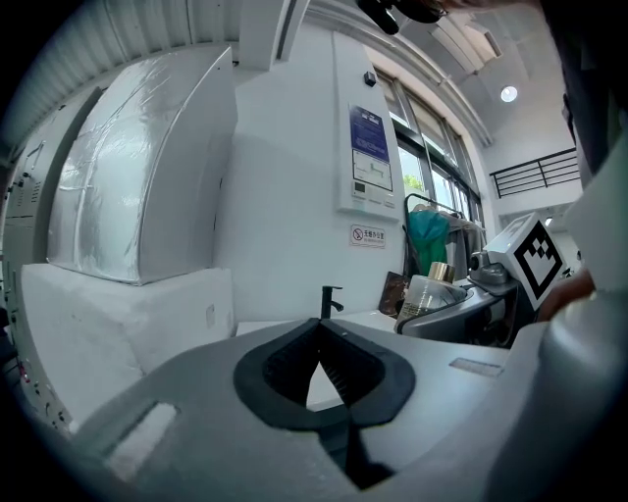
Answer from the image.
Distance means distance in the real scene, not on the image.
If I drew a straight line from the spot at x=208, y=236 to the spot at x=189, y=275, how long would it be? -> About 0.181 m, straight-line.
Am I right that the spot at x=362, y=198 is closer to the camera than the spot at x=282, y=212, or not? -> no
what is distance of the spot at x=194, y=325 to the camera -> Maybe 0.220 m.
